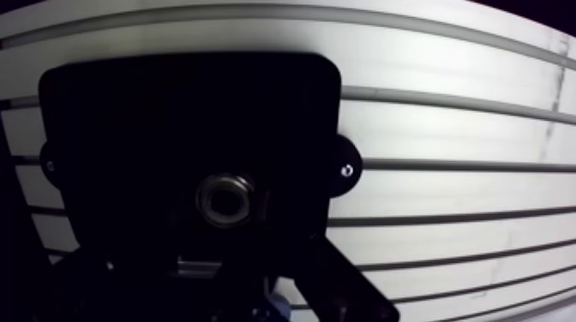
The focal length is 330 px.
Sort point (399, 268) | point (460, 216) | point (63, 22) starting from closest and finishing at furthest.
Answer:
point (63, 22), point (460, 216), point (399, 268)

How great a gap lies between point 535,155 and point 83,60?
1.198 ft

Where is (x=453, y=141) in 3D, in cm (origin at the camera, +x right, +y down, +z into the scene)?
(12.4, -2.1, 22.0)

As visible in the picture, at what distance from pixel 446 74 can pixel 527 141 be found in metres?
0.107

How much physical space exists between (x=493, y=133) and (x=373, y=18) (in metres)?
0.130

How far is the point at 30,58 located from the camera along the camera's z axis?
17.9 centimetres

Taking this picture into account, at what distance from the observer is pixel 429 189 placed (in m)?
0.238

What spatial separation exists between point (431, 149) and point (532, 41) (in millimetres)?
124

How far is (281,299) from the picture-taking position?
278 millimetres

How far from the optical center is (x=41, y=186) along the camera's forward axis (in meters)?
0.225

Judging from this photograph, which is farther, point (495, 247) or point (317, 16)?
point (495, 247)

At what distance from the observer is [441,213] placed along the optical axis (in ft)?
0.816

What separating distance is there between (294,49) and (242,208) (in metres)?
0.099

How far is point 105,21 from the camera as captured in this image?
17.8 cm

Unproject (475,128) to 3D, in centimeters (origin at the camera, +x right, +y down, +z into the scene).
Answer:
(14.3, -3.1, 21.6)

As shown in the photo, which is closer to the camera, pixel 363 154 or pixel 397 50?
pixel 397 50

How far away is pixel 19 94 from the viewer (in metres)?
0.189

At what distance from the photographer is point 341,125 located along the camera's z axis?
21.3 centimetres

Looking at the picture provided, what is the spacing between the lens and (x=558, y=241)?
28.0 cm

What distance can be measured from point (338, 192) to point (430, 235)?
0.344ft

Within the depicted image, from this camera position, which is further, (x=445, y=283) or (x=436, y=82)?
(x=445, y=283)

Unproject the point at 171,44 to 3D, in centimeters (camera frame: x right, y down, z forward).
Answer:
(-7.0, -7.8, 18.5)

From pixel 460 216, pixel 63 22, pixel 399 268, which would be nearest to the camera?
pixel 63 22
